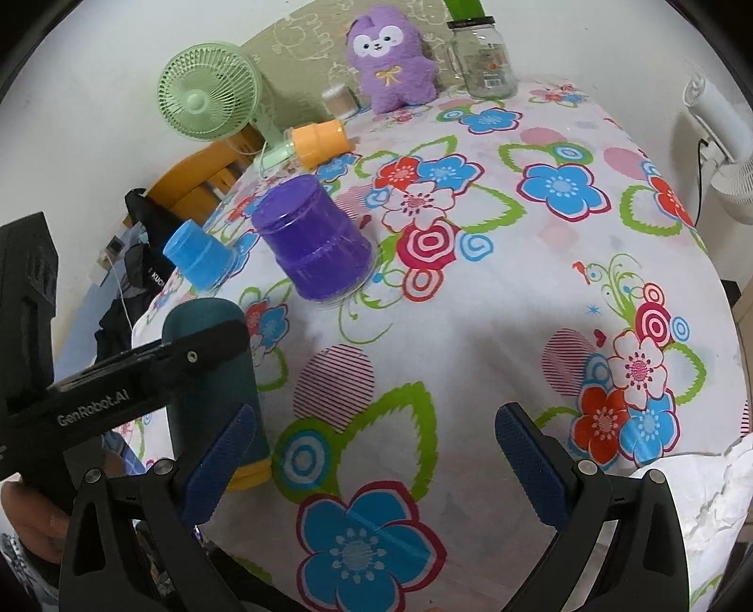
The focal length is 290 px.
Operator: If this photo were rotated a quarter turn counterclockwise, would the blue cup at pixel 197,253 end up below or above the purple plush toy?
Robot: below
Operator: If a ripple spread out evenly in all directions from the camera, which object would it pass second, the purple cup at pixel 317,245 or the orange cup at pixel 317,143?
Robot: the orange cup
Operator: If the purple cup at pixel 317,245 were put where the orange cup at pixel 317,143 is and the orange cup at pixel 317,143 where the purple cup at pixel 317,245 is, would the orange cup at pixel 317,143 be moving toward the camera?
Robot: yes
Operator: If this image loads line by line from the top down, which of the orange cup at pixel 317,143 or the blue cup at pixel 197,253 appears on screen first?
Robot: the orange cup
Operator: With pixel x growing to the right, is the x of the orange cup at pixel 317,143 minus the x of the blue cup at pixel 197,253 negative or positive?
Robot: positive
